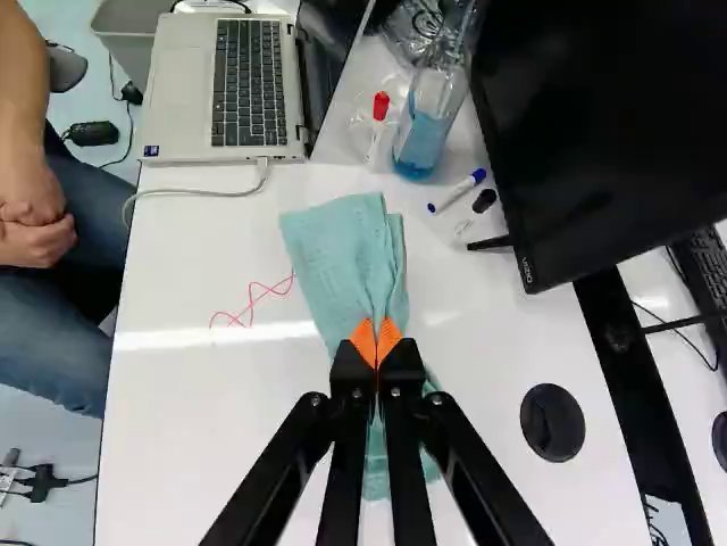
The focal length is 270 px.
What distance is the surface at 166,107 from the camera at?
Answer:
Around 38.5 centimeters.
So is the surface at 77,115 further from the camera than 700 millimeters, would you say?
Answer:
yep
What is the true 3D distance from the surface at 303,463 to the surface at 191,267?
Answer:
Approximately 31.2 centimeters.
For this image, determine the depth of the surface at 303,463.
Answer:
The surface at 303,463 sits about 10.9 centimeters away.
